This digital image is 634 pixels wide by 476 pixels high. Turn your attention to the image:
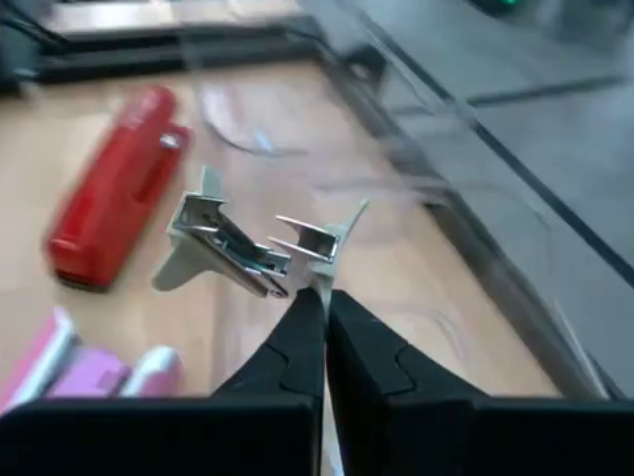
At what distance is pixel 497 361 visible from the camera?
0.942ft

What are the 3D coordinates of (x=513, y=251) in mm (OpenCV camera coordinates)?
(145, 10, 329)

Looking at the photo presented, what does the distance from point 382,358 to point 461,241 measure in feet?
0.963

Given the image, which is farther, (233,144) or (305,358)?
(233,144)

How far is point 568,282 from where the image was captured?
4.649 feet

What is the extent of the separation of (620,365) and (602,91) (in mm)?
1663

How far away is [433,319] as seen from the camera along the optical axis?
0.301 m

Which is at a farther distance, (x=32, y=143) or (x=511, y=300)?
(x=32, y=143)

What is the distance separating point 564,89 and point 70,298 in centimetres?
259.4

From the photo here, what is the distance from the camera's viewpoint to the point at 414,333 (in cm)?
29.1

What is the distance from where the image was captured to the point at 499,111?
2.059m

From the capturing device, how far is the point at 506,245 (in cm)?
33.3

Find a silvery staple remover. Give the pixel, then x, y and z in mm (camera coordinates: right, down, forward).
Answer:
(241, 245), at (-25, 2, 137)

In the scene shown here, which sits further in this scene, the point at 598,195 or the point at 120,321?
the point at 598,195

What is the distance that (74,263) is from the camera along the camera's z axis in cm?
25.3

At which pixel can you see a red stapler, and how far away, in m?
[115, 185], 0.273 m

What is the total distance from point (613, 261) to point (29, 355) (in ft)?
5.718

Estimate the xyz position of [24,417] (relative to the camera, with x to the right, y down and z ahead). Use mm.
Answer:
(-23, 14, 31)

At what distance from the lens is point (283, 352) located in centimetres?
7.0
